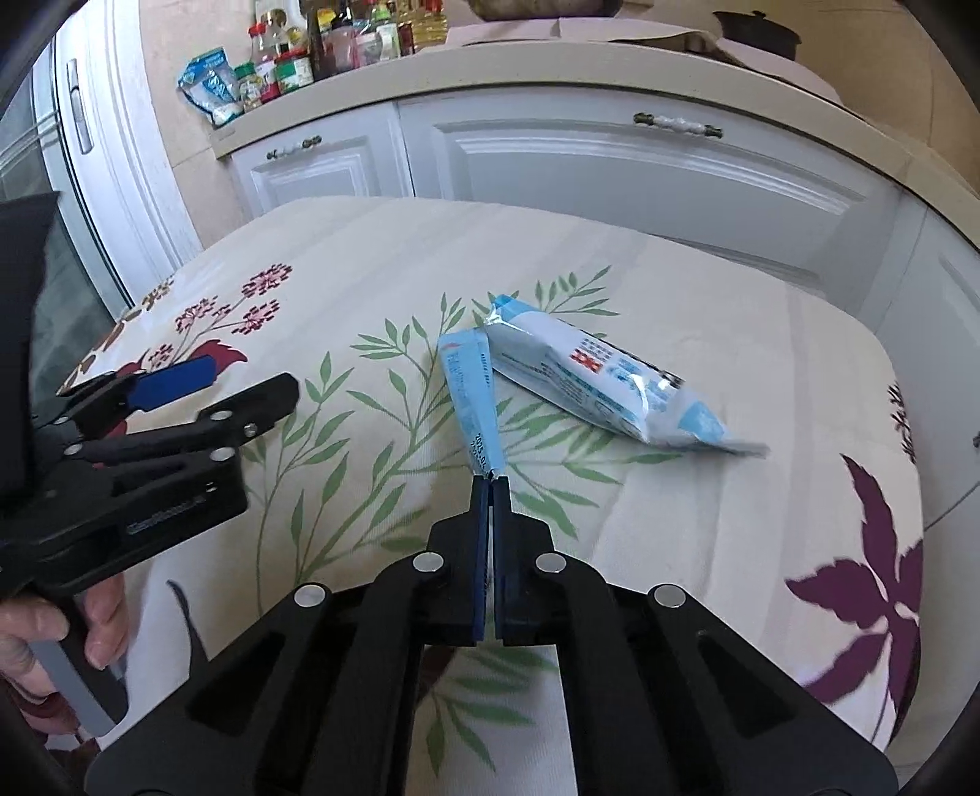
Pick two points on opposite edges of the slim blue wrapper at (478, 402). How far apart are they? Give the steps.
Real size ≈ 1.6 cm
Edge pixels: (453, 407), (495, 400)
Size in the image = √((495 − 453)² + (407 − 400)²) = 43 px
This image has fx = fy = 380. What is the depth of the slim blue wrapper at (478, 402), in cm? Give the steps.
Distance from the camera = focal length × real size / size in the image = 380 × 1.6 / 43 = 14.1 cm
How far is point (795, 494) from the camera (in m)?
0.119
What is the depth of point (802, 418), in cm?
14.3
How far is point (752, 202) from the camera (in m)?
0.387
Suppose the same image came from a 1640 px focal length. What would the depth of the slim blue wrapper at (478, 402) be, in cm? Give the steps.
Distance from the camera = focal length × real size / size in the image = 1640 × 1.6 / 43 = 61.0 cm
